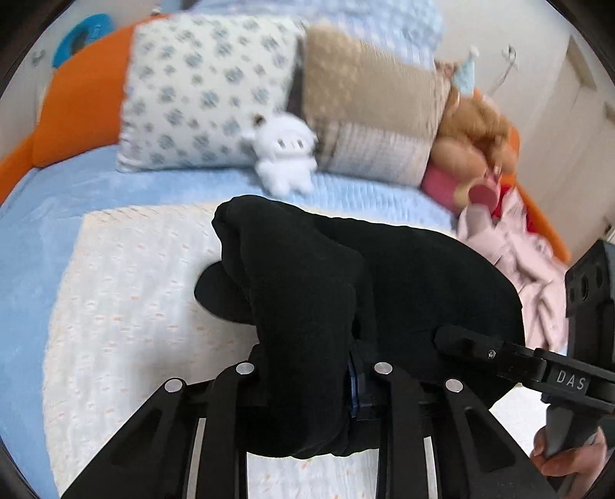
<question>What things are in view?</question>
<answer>A black cloth held by a gripper, a bed with a white quilt, pillows, plush toys and a pink cloth are in view.</answer>
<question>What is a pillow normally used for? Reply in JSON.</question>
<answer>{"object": "pillow", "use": "supporting the head while resting or sleeping"}</answer>
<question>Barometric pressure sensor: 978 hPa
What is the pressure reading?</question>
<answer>978 hPa</answer>
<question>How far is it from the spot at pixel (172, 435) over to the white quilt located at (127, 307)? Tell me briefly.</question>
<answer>Around 29.6 cm.</answer>
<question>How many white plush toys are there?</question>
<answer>There is one white plush toy.</answer>
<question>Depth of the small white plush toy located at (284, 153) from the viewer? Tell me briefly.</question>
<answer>About 43.1 cm.</answer>
